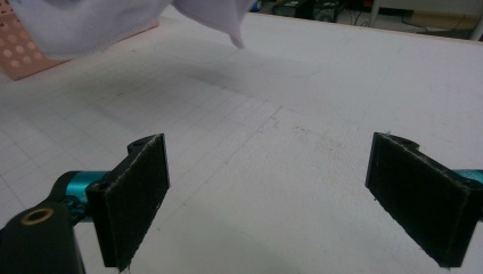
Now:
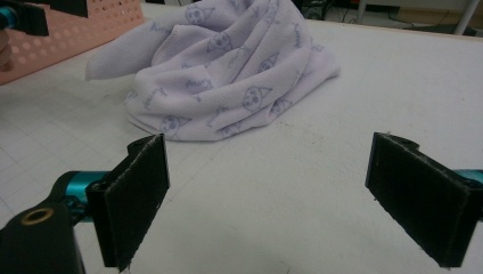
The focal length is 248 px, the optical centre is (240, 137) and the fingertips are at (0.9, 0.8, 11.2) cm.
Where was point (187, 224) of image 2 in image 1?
[201, 229]
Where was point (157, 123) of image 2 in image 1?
[171, 124]
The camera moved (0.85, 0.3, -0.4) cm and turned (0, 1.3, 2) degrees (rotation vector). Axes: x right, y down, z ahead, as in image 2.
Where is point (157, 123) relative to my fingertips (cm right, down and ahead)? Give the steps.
Match in image 1: (171, 124)
Lens distortion: small
Without the rotation = (171, 124) rotated by (0, -1.3, -2) degrees = (164, 126)
Shift in x = 164 - 157 = 7 px, too small to triangulate
Depth by eye ≈ 23.8 cm
Right of the camera = (x - centre x) × depth / focal length = (157 - 240) × 23.8 / 248 = -8.0 cm
Down from the camera = (y - centre y) × depth / focal length = (123 - 137) × 23.8 / 248 = -1.3 cm
Offset = (right, down, depth) - fingertips = (-8.0, -1.3, 23.8) - (0.9, 0.8, 11.2) = (-8.9, -2.1, 12.6) cm
Would closing now pinch that exact spot? no
